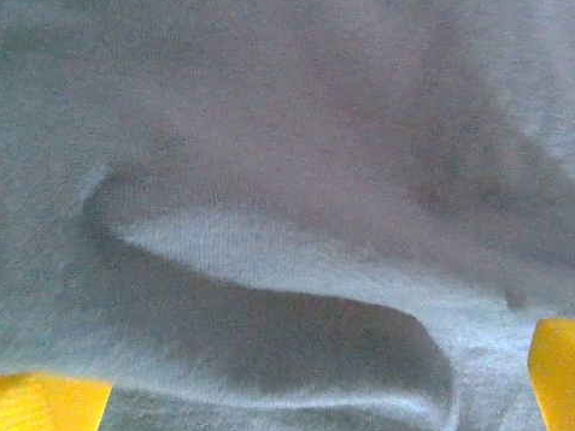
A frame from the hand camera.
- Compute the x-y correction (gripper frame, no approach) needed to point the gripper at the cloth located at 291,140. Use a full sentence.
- The sideways and vertical offset from the gripper's axis to the cloth located at 291,140 is 0.7 cm left and 3.1 cm up.
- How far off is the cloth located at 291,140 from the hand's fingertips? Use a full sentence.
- The cloth located at 291,140 lies roughly 4.4 cm from the fingertips.
